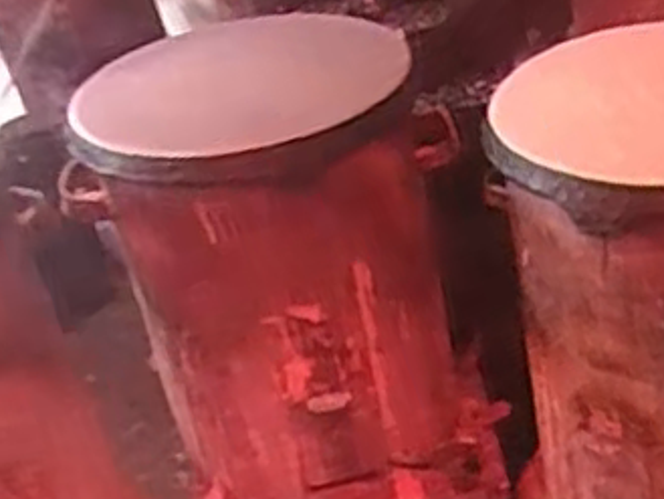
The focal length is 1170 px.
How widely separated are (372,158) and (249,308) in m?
0.23

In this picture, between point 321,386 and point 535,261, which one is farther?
point 321,386

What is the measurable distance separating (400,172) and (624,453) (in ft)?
1.28

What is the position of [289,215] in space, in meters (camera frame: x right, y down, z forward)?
(-0.045, -0.037, 1.276)

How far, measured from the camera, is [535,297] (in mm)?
1215

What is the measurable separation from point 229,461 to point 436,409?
0.936 feet

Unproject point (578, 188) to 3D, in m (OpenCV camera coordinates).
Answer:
(0.228, -0.056, 1.069)

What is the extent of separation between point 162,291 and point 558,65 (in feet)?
1.68

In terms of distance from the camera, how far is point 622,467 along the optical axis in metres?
1.20

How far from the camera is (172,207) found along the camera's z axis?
49.96 inches

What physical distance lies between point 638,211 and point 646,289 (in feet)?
0.29

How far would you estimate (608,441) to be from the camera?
1.21 metres

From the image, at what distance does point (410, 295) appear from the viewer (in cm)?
142.1

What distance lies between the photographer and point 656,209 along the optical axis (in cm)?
103.8

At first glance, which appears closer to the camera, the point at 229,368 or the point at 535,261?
the point at 535,261

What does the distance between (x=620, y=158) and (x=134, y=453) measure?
48.05 inches

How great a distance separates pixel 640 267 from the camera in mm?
1083

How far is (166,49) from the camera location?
4.775 ft

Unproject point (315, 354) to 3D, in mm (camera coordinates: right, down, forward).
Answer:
(-18, 118, 1326)

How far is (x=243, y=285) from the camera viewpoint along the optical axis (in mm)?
1325
